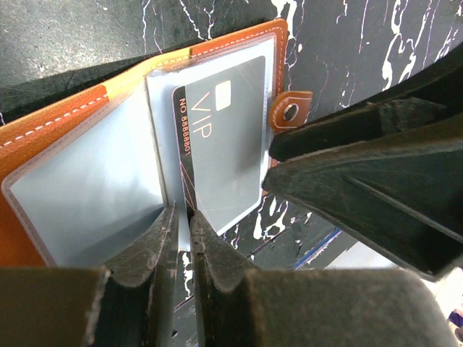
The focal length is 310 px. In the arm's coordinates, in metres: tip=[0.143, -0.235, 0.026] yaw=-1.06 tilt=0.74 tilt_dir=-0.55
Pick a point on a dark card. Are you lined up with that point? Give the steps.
Dark card: at (226, 138)
Spot straight below the gripper: (182, 213)
Offset right in the image ~ 0.024 m
Offset up in the image ~ 0.034 m
Image right, in the arm's axes = (cos(yaw), sin(yaw)) = (cos(-1.06), sin(-1.06)) = (0.489, -0.872)
Image up, in the arm's axes = (-sin(yaw), cos(yaw)) = (0.872, 0.489)
Move = offset right * image right + offset up * image up = 0.024 * (0.489, -0.872) + 0.034 * (0.872, 0.489) = (0.041, -0.004) m
Target = tip + move = (0.143, -0.235) + (0.041, -0.004) = (0.184, -0.239) m
Distance to move = sqrt(0.041**2 + (-0.004)**2) = 0.041 m
Lined up (within 0.02 m)? 0.041 >= 0.02, so no
